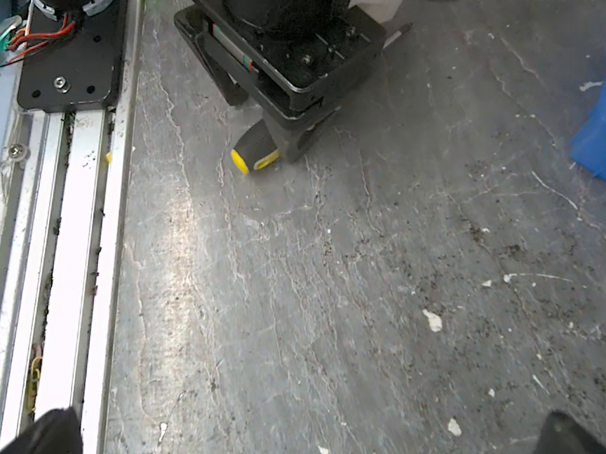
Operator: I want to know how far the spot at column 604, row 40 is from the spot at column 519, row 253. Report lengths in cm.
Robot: 15.9 cm
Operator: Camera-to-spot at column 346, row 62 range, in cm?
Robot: 21.6 cm
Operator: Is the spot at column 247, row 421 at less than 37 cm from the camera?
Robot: Yes
